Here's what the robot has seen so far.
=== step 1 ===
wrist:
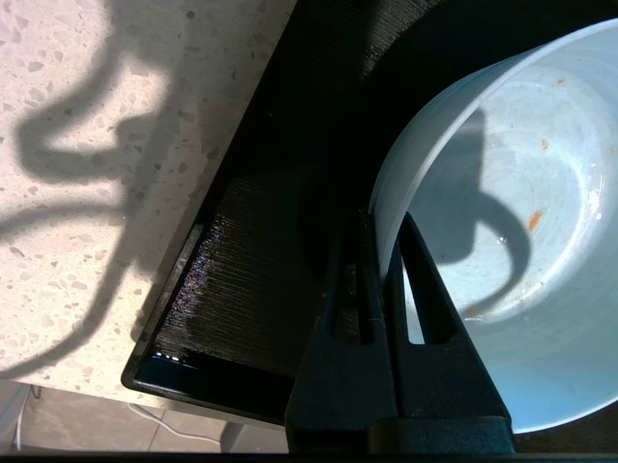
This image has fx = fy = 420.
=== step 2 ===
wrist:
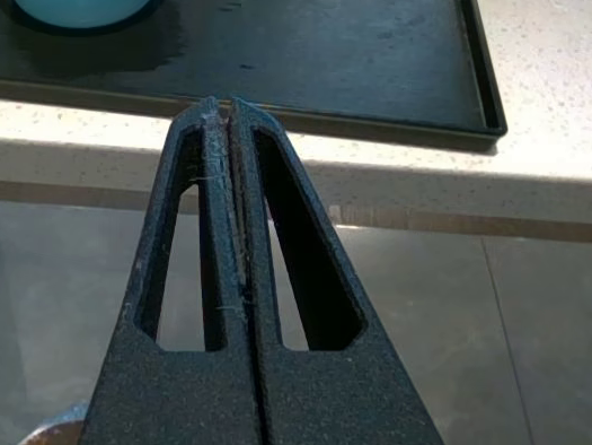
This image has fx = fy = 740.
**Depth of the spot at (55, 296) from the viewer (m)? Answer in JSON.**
{"answer_m": 1.255}

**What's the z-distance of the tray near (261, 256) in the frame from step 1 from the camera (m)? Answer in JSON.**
{"answer_m": 0.150}

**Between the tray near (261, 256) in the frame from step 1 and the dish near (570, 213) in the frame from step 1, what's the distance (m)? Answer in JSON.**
{"answer_m": 0.118}

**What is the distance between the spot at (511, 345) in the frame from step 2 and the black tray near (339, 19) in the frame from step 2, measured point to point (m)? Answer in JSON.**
{"answer_m": 0.978}

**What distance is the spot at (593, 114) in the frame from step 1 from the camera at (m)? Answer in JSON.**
{"answer_m": 0.134}

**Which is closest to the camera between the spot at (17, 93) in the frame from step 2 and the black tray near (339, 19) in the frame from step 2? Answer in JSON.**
{"answer": "spot at (17, 93) in the frame from step 2"}

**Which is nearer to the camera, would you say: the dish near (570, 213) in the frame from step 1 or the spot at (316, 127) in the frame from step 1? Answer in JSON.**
{"answer": "spot at (316, 127) in the frame from step 1"}

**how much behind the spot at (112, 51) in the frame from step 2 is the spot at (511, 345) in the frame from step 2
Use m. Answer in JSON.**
{"answer_m": 0.909}

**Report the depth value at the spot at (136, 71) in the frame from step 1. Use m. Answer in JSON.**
{"answer_m": 0.126}

